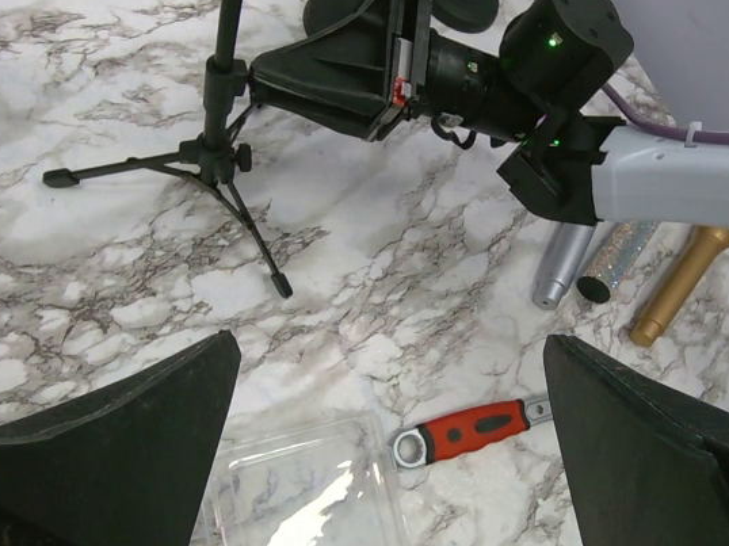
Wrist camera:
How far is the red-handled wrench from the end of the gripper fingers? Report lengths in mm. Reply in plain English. Measured from the fingertips, the red-handled wrench is 317 mm away.
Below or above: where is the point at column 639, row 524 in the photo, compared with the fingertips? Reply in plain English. The point at column 639, row 524 appears below the fingertips in the photo.
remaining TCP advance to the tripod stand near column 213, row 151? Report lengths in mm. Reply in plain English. Only counting the approach direction, the tripod stand near column 213, row 151 is forward of the fingertip plane by 238 mm.
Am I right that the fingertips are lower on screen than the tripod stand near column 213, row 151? Yes.
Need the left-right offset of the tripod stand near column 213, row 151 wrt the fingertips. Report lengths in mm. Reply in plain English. The horizontal offset in the image from the tool tip to the tripod stand near column 213, row 151 is 141 mm left.
